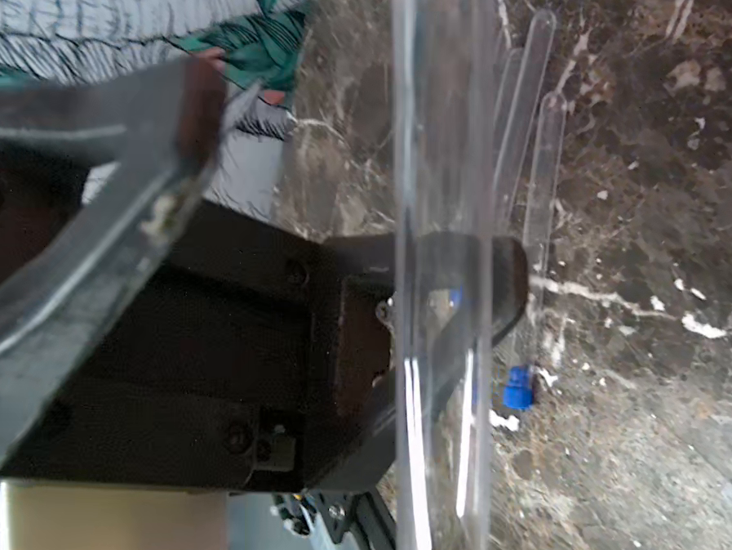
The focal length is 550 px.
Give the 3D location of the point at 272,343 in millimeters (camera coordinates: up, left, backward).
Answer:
(-18, 25, -155)

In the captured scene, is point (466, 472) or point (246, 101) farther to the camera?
point (246, 101)

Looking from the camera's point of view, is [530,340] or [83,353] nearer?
[83,353]

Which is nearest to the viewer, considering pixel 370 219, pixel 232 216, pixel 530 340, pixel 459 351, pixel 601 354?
pixel 459 351

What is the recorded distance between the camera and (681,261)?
224mm

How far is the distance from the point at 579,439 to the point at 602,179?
0.123 m

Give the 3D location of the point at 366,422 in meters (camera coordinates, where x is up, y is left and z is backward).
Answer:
(-0.034, -0.001, -0.132)

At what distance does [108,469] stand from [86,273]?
2.29 inches

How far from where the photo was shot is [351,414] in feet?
0.451

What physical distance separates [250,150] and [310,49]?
15.6 centimetres

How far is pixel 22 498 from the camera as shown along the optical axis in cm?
11.6

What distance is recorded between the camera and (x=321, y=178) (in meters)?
0.574

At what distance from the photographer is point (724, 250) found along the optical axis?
0.685 feet

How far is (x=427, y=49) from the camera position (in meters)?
0.073

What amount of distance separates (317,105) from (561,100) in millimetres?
351

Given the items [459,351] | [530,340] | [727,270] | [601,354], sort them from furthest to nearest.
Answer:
[530,340] > [601,354] > [727,270] > [459,351]

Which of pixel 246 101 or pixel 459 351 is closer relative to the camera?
pixel 459 351

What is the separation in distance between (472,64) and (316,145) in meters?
0.529

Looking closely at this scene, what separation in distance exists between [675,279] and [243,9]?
0.576m

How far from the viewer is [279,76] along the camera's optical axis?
70.0cm

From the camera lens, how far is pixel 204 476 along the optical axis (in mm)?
129

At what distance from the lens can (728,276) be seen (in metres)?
0.206

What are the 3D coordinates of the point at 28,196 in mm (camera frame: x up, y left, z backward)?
(13, 62, -112)
